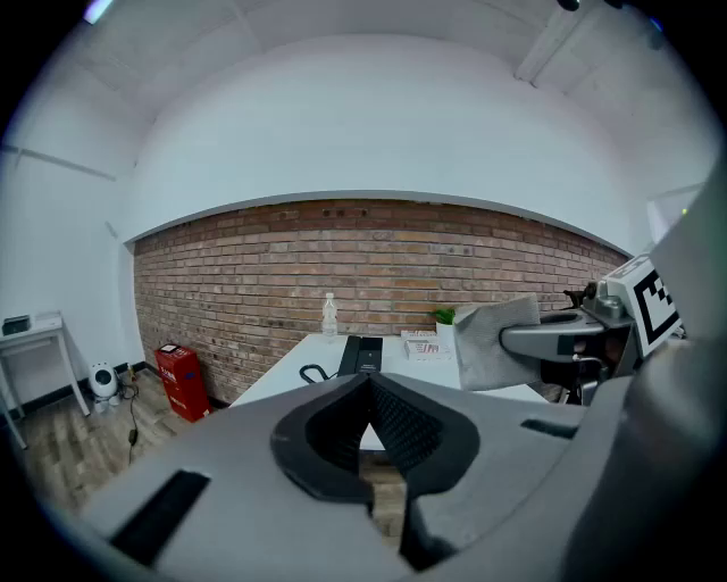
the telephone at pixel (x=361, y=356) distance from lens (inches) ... 19.6
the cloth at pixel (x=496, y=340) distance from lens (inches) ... 6.1
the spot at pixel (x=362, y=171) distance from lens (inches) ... 26.2
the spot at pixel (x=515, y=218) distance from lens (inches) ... 30.5
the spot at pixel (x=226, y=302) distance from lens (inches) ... 35.2
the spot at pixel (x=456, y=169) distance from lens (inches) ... 25.0
